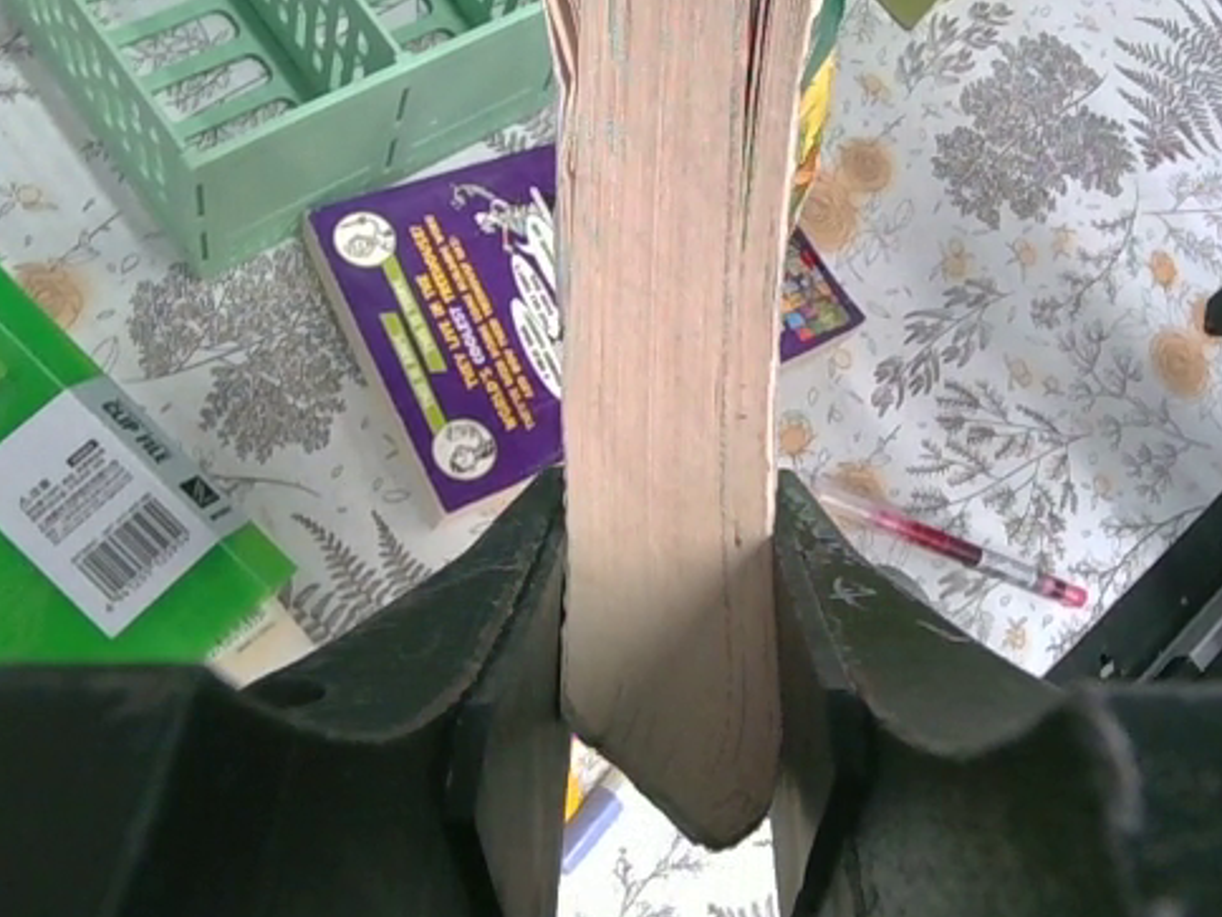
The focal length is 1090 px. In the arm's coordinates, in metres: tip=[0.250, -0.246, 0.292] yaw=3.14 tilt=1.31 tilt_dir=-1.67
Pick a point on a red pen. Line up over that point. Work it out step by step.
Red pen: pixel (1031, 582)
Where the gripper would land: (668, 491)
Offset right in the image ~ 0.275 m
Offset up in the image ~ 0.061 m (as if seen from straight overhead; perspective puts the point's pixel below the landing spot)
Image right, in the arm's axes = (cos(yaw), sin(yaw)) = (cos(3.14), sin(3.14)) = (-1.000, 0.002)
Image up, in the arm's axes = (-sin(yaw), cos(yaw)) = (-0.002, -1.000)
Move = offset right * image right + offset up * image up = 0.275 * (-1.000, 0.002) + 0.061 * (-0.002, -1.000) = (-0.275, -0.060) m
Target = tip + move = (0.250, -0.246) + (-0.275, -0.060) = (-0.025, -0.306) m
Distance to move = sqrt((-0.275)**2 + (-0.060)**2) = 0.281 m
Already lined up (within 0.02 m)? 0.281 >= 0.02, so no
